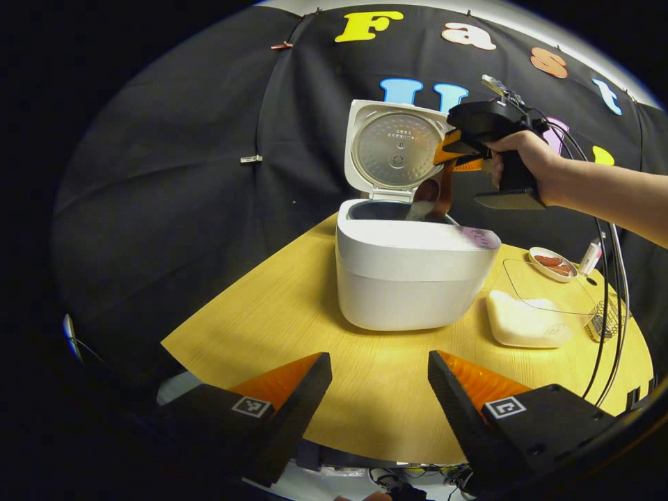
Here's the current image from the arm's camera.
Can you tell how far the white oval rice cooker at (x=413, y=279) is from the camera?
Options: 9.6 centimeters | 39.9 centimeters | 15.4 centimeters | 24.8 centimeters
Answer:
24.8 centimeters
Along the viewing direction, how far away is the point at (x=268, y=201)?
Options: 48.5 centimeters | 176.5 centimeters | 92.5 centimeters
Answer:
92.5 centimeters
Check whether the distance from the camera to the point at (x=525, y=342) exceeds 49 centimeters.
Options: No | Yes
Answer:
No
Please report the distance between the lens and the yellow wooden worktop at (x=257, y=306).
Options: 37.2 centimeters | 64.9 centimeters
Answer:
37.2 centimeters
How far off is the point at (x=328, y=291) from whoever took this picture?
Options: 41.9 centimeters | 25.0 centimeters | 70.4 centimeters
Answer:
41.9 centimeters
Compare the depth of the point at (x=351, y=294) and the point at (x=460, y=266); which is closer to the camera?
Options: the point at (x=460, y=266) | the point at (x=351, y=294)
Answer:
the point at (x=460, y=266)
Do you think the point at (x=394, y=117) or the point at (x=401, y=337) is closer to the camera?
Options: the point at (x=394, y=117) | the point at (x=401, y=337)
Answer:
the point at (x=401, y=337)
Checking: how far is the white oval rice cooker at (x=413, y=279) from the yellow wooden worktop at (x=257, y=306)?
Options: 27.4 centimeters | 14.2 centimeters
Answer:
27.4 centimeters
